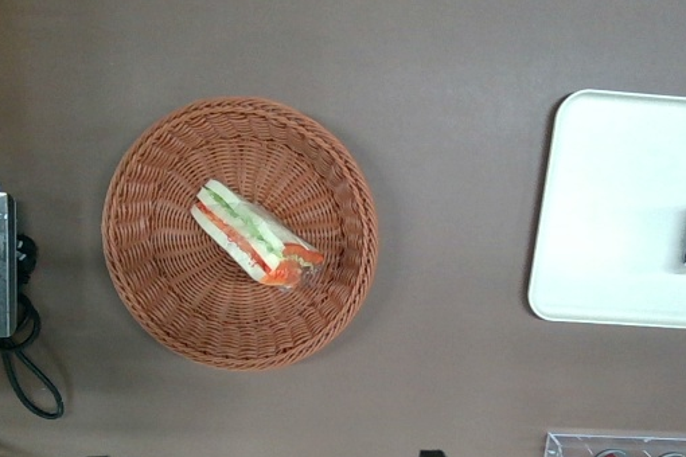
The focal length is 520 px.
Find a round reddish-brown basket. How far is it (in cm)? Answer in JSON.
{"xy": [178, 284], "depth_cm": 61.4}
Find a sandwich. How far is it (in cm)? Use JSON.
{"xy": [264, 247], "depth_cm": 50.0}
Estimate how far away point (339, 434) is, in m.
0.672
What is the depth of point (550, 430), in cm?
67.5
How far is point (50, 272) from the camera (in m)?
0.617
